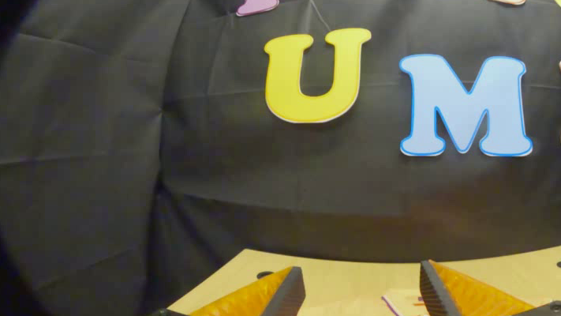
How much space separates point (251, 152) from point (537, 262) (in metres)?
0.600

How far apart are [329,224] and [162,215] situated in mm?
453

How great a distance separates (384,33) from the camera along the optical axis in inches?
14.91

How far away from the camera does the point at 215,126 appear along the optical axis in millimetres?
527

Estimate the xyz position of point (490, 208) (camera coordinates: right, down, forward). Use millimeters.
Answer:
(374, 113, 334)

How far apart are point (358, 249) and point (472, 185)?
0.831ft

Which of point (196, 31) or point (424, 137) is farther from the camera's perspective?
point (196, 31)

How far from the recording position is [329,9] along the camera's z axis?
42.0cm

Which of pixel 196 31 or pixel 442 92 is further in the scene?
pixel 196 31

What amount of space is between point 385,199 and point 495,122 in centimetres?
25.7

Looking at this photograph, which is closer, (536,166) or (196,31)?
(536,166)

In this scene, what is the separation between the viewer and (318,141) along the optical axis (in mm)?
442

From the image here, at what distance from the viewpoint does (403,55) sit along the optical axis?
0.370m

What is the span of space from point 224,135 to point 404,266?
445 millimetres

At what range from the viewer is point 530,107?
0.915 feet

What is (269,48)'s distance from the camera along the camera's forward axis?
472 millimetres

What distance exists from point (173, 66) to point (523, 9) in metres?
0.840

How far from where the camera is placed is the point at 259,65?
48.4 cm

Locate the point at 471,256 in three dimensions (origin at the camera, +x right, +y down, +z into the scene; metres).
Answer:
(0.345, 0.223, 0.344)

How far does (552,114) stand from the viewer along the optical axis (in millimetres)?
258

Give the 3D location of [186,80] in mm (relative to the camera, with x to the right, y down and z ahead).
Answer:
(-239, -203, 558)
